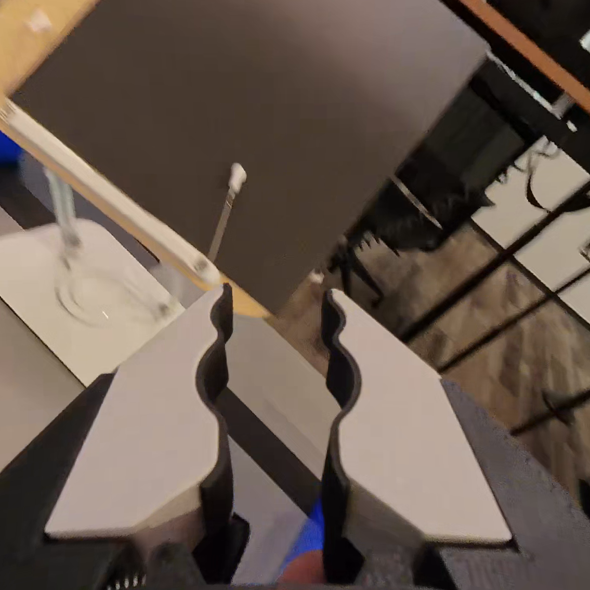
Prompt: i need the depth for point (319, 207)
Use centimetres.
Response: approximately 37.6 centimetres

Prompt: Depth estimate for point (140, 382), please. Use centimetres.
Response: approximately 8.8 centimetres

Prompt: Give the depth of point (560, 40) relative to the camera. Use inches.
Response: approximately 49.3 inches

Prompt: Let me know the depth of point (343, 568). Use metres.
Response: approximately 0.324 metres

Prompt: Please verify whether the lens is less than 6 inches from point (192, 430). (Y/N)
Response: Y

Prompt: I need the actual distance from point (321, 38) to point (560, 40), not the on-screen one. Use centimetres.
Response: approximately 118.2 centimetres

